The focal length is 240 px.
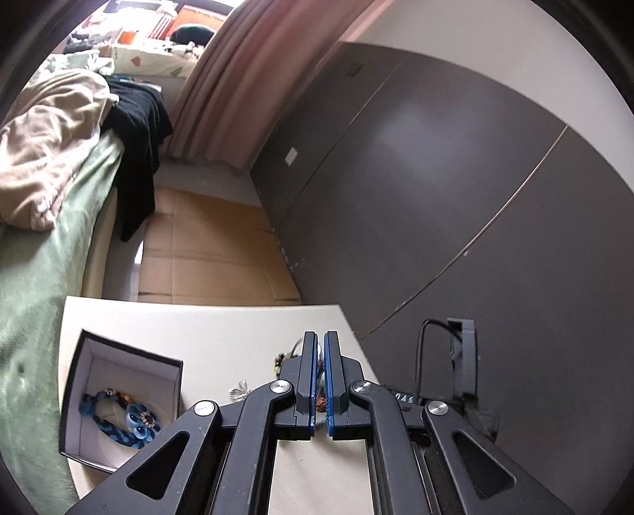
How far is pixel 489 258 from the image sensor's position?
0.537 m

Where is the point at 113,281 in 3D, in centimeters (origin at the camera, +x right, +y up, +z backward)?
(-69.4, -2.2, -61.1)

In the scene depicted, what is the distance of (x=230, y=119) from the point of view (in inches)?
47.32

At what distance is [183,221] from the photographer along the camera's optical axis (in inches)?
38.73

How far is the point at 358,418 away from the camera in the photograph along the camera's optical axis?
67 millimetres

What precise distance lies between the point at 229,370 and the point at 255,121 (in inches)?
59.47

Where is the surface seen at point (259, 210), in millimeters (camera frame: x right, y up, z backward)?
(-359, 394, -1408)

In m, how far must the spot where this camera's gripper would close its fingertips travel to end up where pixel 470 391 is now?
0.158

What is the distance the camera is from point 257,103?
1.188m

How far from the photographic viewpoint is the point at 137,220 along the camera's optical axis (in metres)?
0.765

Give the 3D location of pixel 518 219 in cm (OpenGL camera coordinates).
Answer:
(52.7, 14.8, -47.0)

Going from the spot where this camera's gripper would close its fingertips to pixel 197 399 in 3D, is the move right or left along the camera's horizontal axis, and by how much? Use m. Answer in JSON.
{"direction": "left", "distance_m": 0.129}

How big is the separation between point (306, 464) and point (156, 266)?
2.735 feet

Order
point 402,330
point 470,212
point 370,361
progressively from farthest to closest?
point 370,361 > point 402,330 > point 470,212

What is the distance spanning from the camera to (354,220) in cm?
90.4

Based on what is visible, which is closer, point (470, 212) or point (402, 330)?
point (470, 212)

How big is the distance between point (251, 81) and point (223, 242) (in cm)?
98.3

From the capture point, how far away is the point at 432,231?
2.199ft

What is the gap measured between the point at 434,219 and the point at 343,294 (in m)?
0.436

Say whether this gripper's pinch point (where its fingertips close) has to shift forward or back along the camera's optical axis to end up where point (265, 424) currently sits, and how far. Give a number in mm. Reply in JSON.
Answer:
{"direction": "back", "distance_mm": 71}

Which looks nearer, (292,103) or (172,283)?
(172,283)

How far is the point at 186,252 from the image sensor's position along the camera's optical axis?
0.889 metres

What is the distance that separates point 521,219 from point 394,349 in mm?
553

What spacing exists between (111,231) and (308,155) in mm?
975

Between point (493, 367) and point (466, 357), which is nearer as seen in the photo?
point (466, 357)

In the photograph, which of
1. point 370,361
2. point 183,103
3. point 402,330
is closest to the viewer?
point 402,330

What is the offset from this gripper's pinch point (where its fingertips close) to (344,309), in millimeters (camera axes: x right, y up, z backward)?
(98, -93, -784)
